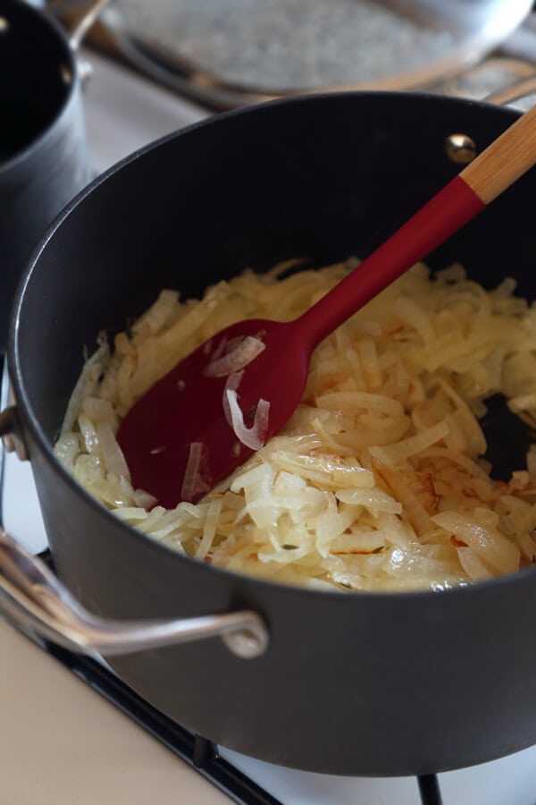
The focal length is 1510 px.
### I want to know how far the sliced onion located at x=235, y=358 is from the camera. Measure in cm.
62.5 cm

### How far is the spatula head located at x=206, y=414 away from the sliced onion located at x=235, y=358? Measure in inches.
1.1 in

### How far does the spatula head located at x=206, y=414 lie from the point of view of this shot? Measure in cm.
61.5 cm

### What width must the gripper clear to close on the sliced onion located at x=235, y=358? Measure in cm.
0.9 cm

